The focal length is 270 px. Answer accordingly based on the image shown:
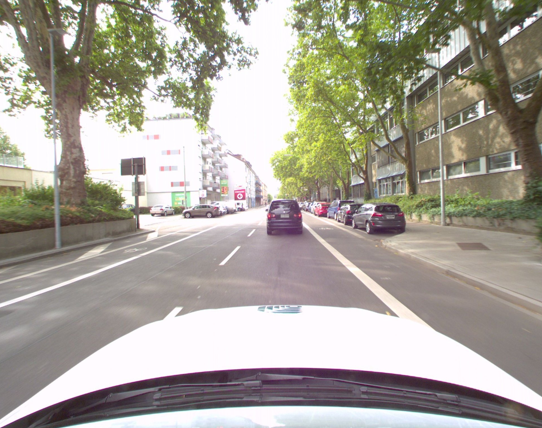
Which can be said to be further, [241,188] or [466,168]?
[241,188]

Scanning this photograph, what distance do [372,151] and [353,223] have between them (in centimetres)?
2693

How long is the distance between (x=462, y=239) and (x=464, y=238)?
0.20 meters

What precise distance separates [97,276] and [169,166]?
44876 millimetres

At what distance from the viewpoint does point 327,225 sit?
17.5m

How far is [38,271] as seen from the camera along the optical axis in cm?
770

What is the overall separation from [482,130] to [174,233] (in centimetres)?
2106

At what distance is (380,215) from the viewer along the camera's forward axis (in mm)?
12404

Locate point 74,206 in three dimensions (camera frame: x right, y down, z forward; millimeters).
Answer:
(-9653, -381, 13618)

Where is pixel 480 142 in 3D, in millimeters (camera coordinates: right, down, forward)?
(14208, -4828, 17999)

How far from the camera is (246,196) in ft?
243

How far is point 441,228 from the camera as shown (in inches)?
475

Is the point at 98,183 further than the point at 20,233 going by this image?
Yes

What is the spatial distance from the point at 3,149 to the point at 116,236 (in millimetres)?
33950

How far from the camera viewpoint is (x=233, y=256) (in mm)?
8194

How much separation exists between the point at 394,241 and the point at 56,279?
9.90 meters

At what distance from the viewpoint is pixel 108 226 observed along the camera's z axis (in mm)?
14588

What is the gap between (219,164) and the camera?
6532cm

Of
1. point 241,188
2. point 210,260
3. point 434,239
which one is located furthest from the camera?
point 241,188

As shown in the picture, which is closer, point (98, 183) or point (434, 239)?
point (434, 239)

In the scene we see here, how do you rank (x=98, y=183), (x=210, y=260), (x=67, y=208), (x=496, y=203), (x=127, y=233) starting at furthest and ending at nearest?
(x=98, y=183), (x=127, y=233), (x=67, y=208), (x=496, y=203), (x=210, y=260)

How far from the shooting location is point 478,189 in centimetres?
1846

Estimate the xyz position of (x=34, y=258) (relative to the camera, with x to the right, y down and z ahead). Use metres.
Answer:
(-8.13, 1.50, 9.63)
